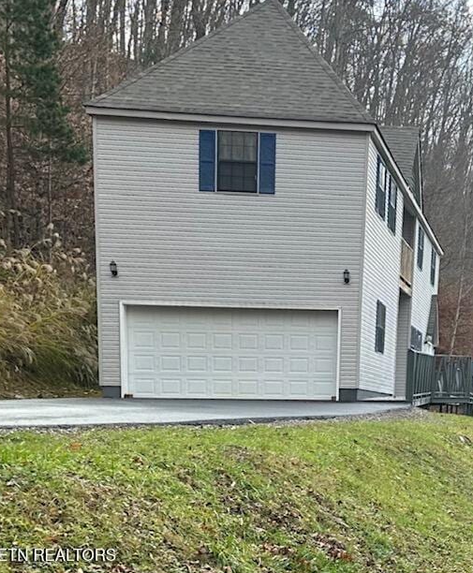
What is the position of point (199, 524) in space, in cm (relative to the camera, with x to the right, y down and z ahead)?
(-25, 160, 425)

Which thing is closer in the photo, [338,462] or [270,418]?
[338,462]

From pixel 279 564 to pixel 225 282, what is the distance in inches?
339

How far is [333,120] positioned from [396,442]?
22.0ft

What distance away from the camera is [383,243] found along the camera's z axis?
15.2 meters

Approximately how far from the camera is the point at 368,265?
13.4 meters

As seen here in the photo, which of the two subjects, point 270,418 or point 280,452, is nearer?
point 280,452

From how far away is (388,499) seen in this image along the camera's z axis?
634 centimetres

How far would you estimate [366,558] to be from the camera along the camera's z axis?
191 inches

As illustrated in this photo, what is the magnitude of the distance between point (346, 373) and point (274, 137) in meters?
4.96

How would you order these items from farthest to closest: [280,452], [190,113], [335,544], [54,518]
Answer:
1. [190,113]
2. [280,452]
3. [335,544]
4. [54,518]

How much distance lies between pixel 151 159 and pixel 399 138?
35.5 ft

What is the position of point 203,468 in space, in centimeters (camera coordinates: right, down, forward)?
(-27, 151, 524)

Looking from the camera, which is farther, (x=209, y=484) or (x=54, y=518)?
(x=209, y=484)

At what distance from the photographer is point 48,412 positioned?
836 centimetres

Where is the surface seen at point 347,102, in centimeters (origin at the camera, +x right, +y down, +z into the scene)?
(230, -383, 1310)

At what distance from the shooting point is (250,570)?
13.1ft

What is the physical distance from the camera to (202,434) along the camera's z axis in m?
6.85

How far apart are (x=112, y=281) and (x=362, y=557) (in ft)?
28.3

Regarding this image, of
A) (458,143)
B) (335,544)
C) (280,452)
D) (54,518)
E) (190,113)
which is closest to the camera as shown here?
(54,518)

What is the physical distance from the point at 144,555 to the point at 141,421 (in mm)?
4121

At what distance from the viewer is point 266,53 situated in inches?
557

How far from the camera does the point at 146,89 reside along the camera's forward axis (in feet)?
42.1
